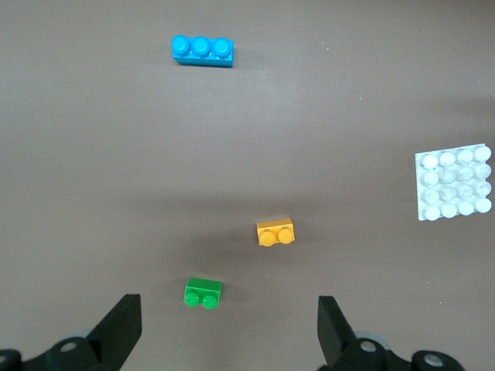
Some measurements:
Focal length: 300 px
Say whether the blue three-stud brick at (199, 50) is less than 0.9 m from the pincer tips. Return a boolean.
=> true
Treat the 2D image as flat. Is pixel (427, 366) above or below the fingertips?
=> below
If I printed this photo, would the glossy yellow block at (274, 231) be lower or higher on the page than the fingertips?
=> higher
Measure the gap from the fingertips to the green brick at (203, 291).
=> 0.40 m
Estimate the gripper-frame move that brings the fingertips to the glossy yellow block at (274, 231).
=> 0.05 m to the right, then 0.04 m down, then 0.35 m forward
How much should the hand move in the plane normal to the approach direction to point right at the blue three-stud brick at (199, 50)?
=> 0.07 m to the left, then 0.25 m up
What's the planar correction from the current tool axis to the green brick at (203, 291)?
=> 0.07 m to the left, then 0.15 m down
